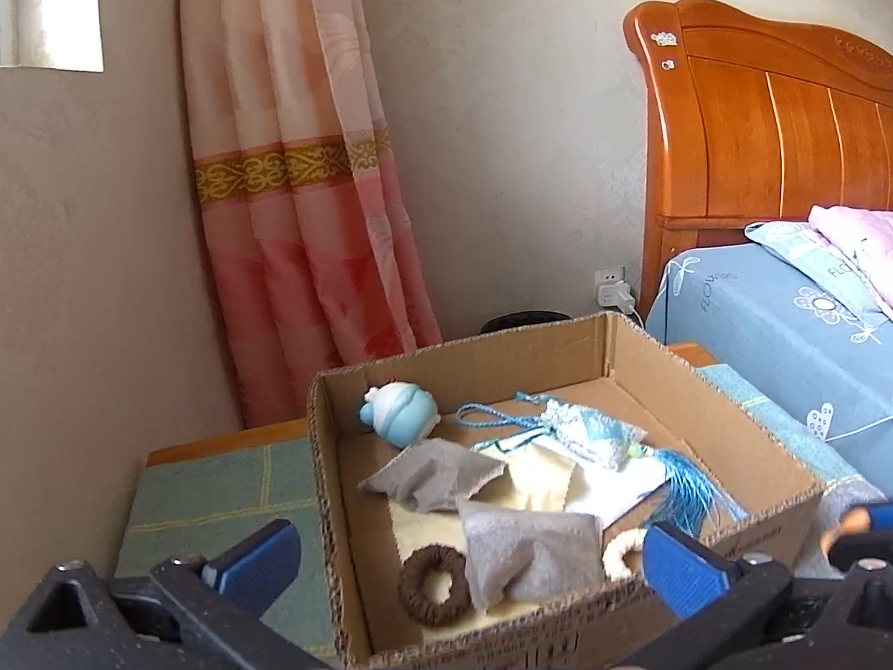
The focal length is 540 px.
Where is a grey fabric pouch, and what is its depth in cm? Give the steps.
Position in the image: (427, 475)
Endpoints: (417, 512), (446, 440)
Apparent span = sqrt((446 - 417)^2 + (512 - 440)^2) = 78 px
Real span ≈ 4.9 cm
Depth = focal length * real span / apparent span = 540 * 4.9 / 78 = 33.9 cm
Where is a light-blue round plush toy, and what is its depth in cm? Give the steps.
Position in the image: (399, 411)
Endpoints: (381, 436), (418, 386)
Apparent span = sqrt((418 - 381)^2 + (436 - 386)^2) = 62 px
Real span ≈ 4.3 cm
Depth = focal length * real span / apparent span = 540 * 4.3 / 62 = 37.5 cm
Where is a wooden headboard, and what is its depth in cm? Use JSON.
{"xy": [770, 120], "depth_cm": 104.5}
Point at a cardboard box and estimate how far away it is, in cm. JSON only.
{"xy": [603, 362], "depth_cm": 46.1}
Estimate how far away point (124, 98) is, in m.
0.413
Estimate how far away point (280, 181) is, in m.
0.687
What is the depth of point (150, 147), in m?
0.503
